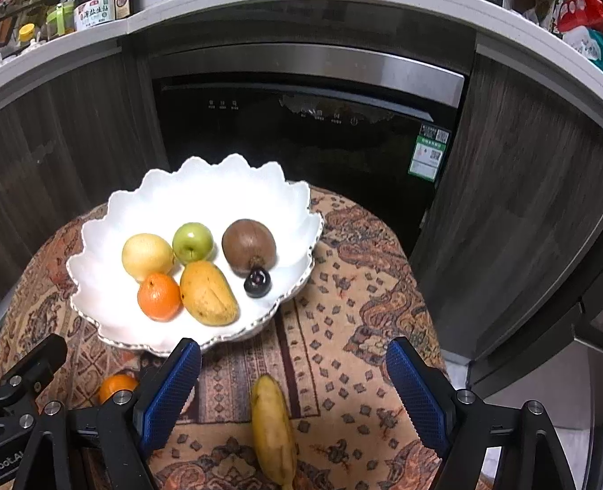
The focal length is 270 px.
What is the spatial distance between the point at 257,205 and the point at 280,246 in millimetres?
73

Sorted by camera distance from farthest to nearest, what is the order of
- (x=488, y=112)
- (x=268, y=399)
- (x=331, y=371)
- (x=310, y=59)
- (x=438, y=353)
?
(x=310, y=59) → (x=488, y=112) → (x=438, y=353) → (x=331, y=371) → (x=268, y=399)

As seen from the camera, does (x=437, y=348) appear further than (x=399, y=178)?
No

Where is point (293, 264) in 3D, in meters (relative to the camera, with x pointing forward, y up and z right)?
(0.276, -0.020, -0.008)

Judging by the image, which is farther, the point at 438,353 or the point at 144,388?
the point at 438,353

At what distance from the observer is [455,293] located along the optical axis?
0.513 metres

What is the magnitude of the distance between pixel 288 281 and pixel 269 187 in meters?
0.143

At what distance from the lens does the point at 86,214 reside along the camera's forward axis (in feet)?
1.263

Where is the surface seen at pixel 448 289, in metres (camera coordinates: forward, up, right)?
(0.513, -0.088, 0.311)

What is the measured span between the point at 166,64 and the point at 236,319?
1.713 ft

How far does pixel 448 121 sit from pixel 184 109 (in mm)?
489

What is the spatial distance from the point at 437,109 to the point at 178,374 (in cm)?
40.7

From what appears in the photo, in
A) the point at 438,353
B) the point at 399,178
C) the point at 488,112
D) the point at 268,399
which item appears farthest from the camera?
the point at 399,178

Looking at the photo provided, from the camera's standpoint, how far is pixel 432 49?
26.1 centimetres

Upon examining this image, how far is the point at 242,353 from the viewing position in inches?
9.34

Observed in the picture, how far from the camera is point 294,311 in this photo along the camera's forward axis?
0.894 ft

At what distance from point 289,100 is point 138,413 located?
446mm

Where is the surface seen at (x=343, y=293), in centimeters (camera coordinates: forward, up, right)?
(29.0, -5.2, 4.5)

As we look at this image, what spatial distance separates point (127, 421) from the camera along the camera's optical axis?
0.180ft

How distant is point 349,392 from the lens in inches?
8.35

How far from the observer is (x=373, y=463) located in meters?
0.163

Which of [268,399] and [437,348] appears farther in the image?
[437,348]

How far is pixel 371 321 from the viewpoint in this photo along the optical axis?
0.864 feet
